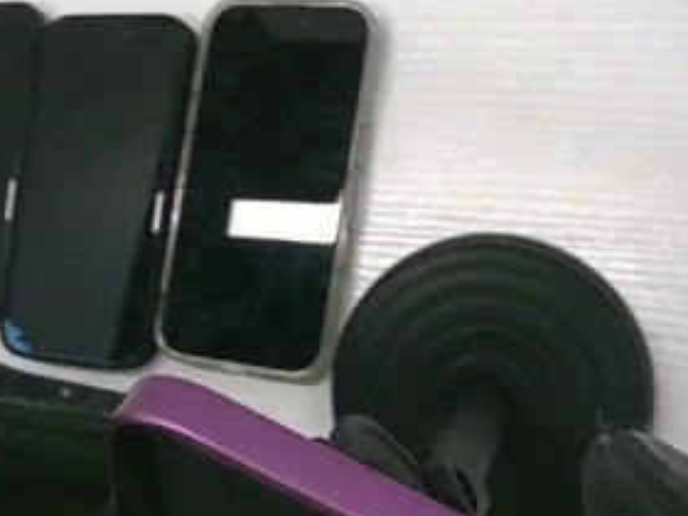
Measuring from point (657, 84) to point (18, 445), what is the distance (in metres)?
0.29

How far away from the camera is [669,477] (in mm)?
122

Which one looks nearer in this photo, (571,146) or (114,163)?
(571,146)

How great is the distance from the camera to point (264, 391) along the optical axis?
0.42 m

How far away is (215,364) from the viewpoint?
1.403 feet

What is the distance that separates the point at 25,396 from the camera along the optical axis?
0.19m

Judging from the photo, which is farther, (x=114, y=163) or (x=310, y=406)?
(x=114, y=163)

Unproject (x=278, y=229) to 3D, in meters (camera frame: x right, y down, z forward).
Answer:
(-0.026, -0.011, 0.424)

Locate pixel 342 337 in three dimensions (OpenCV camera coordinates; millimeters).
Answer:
(-1, 31, 410)

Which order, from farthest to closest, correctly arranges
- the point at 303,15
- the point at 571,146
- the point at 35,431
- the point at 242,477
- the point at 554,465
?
1. the point at 303,15
2. the point at 571,146
3. the point at 554,465
4. the point at 35,431
5. the point at 242,477

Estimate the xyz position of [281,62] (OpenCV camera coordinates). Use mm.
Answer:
(-26, -78, 433)

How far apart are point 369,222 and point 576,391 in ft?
0.34

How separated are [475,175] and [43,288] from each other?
0.622 ft

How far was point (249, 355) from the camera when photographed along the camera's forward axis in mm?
420

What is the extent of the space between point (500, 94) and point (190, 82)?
0.13 metres

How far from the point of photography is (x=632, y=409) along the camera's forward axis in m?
0.37

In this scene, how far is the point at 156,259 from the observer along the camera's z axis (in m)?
0.44

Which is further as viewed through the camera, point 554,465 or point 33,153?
point 33,153

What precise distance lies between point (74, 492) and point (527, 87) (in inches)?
10.53

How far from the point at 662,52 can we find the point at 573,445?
147 mm

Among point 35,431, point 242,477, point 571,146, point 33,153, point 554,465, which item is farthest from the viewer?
point 33,153

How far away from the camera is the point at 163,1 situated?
464mm

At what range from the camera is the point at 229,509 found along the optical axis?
13.9 centimetres
